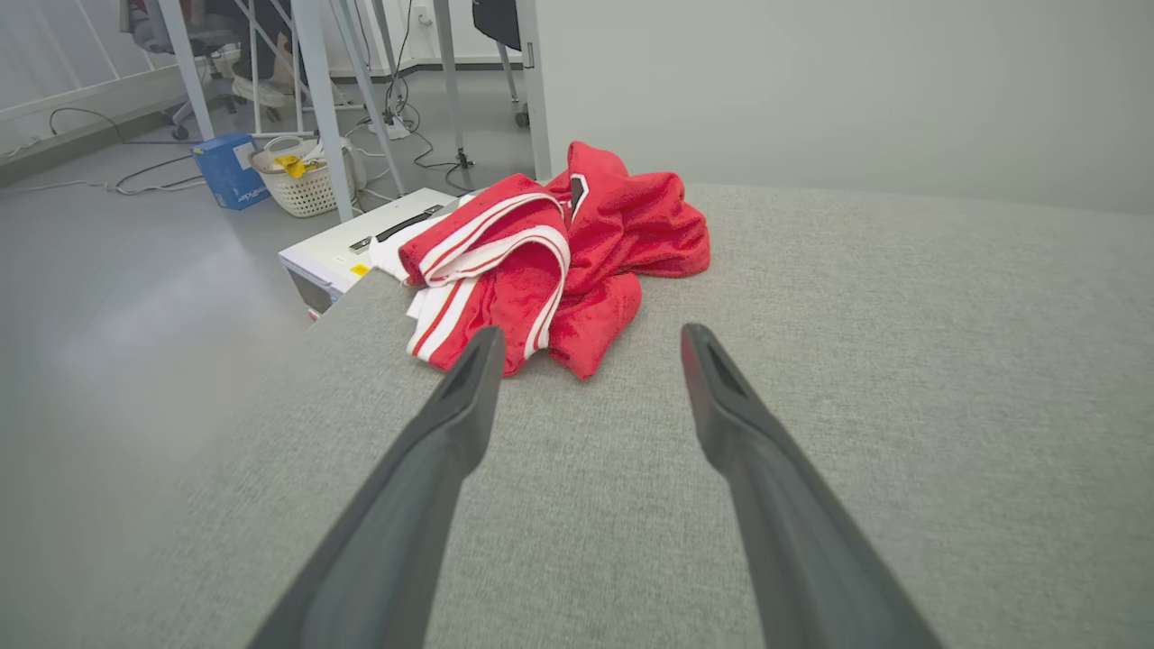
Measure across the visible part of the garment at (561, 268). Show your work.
True size ≈ 19.4 cm
Endpoints: (408, 344), (690, 206)
Apparent size = √((690 − 408)² + (344 − 206)²) = 314 px
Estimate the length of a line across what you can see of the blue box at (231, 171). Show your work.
True size ≈ 18.9 cm
Endpoints: (218, 137), (245, 207)
Apparent size = √((245 − 218)² + (207 − 137)²) = 75 px
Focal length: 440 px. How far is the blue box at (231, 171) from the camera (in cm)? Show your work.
Depth = focal length × true size / apparent size = 440 × 18.9 / 75 = 110.9 cm
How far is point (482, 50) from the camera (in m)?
2.405
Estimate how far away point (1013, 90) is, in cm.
46.4
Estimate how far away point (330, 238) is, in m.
0.741
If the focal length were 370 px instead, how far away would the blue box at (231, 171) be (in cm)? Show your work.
Depth = focal length × true size / apparent size = 370 × 18.9 / 75 = 93.2 cm
